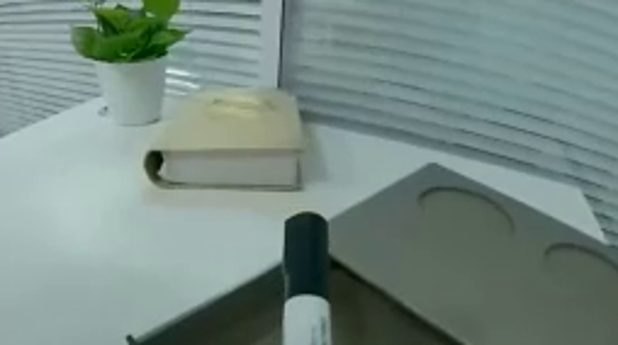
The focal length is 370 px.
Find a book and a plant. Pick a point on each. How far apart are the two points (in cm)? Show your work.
Book: at (225, 139), depth ≈ 35.9 cm
Plant: at (122, 35), depth ≈ 41.0 cm
Offset across the image ≈ 21.7 cm
Depth offset = 41.0 − 35.9 = 5.1 cm
Distance = √(offset across the image² + depth offset²) = √(21.7² + 5.1²) = 22.3 cm
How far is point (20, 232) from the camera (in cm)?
28.0
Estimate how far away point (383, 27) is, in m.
0.454
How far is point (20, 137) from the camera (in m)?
0.435
